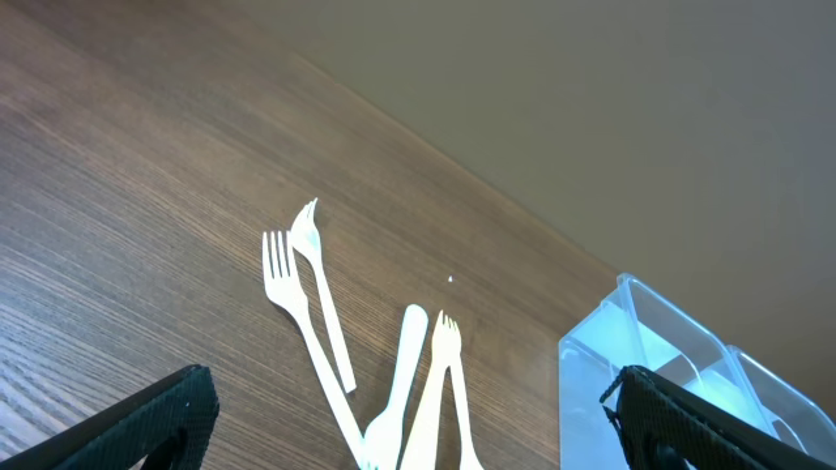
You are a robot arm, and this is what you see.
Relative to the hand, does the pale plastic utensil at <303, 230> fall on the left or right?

Left.

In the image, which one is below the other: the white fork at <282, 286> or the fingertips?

The fingertips.

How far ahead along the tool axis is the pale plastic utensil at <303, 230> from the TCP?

Roughly 24cm.

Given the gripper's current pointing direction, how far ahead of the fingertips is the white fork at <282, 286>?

Roughly 18cm.

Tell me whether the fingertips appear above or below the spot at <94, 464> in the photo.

Above.

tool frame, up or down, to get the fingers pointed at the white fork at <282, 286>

Down.

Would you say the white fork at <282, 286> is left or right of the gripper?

Left.

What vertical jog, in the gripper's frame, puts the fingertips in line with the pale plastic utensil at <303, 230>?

8cm down.

